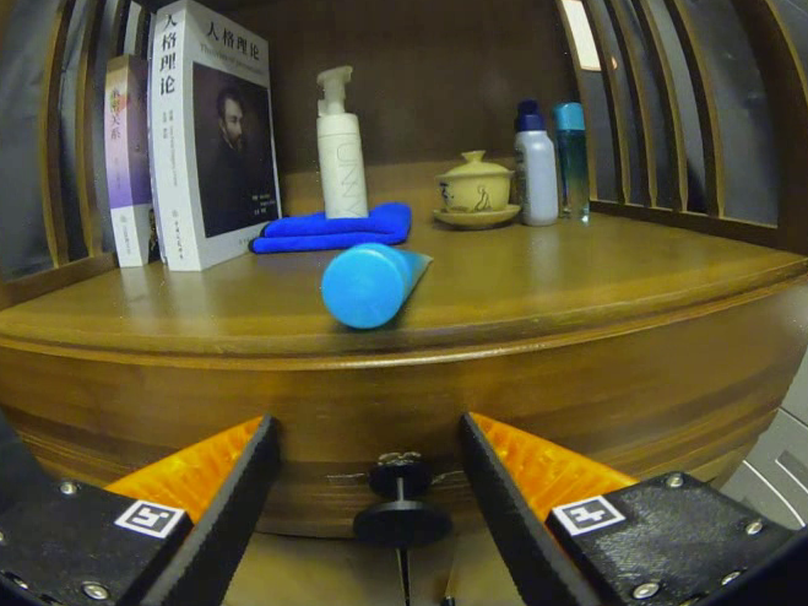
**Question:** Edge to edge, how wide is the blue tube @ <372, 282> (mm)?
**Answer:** Best guess: 32 mm.

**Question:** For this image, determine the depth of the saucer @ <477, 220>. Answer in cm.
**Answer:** It's 36.6 cm away.

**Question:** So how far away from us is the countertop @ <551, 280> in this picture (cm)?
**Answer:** Depth: 19.1 cm.

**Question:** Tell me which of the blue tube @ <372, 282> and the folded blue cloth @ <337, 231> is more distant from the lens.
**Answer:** The folded blue cloth is the farther one.

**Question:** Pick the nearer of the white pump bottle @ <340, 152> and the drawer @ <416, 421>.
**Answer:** It's the drawer.

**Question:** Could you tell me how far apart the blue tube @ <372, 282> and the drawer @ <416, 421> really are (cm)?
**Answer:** 6.3 cm

